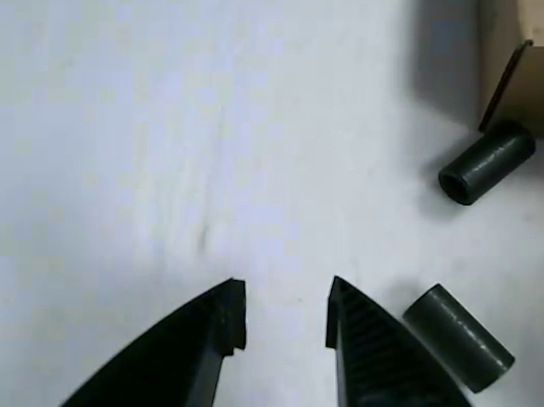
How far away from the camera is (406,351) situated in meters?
0.10

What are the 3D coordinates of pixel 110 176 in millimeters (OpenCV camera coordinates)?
(-75, -12, 222)

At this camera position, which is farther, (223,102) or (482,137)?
(223,102)

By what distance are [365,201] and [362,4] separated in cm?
11.4

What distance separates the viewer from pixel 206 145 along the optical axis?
22.3 cm

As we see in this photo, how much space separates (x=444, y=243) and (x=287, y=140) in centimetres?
8.2

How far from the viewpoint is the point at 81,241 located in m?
0.21

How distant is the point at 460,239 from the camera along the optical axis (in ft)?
0.61

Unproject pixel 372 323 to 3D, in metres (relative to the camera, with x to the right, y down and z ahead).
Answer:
(0.024, 0.029, 0.113)

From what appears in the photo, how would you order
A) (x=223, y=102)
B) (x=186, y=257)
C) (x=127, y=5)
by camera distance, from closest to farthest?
(x=186, y=257) → (x=223, y=102) → (x=127, y=5)

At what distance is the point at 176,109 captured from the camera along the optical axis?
23.5 cm

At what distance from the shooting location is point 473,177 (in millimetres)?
180

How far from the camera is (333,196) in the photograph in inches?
7.94

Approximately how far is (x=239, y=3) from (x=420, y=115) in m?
0.12

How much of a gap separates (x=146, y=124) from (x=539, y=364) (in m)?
0.19

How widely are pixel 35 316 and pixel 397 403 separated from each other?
0.16m

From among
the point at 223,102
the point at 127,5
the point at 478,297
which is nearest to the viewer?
the point at 478,297

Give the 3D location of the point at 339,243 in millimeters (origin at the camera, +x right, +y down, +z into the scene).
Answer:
(27, 16, 192)

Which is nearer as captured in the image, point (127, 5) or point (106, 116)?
point (106, 116)

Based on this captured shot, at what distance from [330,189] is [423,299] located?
63 millimetres

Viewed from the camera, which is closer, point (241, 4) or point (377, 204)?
point (377, 204)

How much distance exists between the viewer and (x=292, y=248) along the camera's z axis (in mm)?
193

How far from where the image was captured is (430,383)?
3.55 inches
